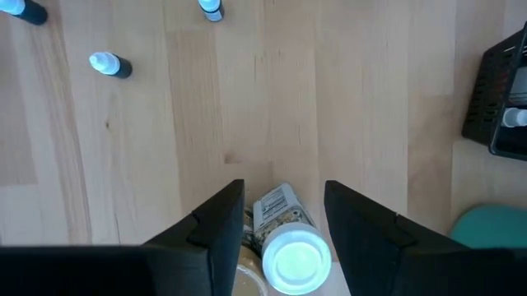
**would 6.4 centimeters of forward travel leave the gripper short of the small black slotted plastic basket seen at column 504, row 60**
Yes.

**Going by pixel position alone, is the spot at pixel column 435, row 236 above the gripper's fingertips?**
No.

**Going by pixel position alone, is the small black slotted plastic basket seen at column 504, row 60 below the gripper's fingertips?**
No.

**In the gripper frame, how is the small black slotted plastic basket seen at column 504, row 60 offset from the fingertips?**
The fingertips will meet the small black slotted plastic basket seen at column 504, row 60 after a gripper-frame move of 19.9 centimeters to the right, 4.5 centimeters up and 14.7 centimeters forward.

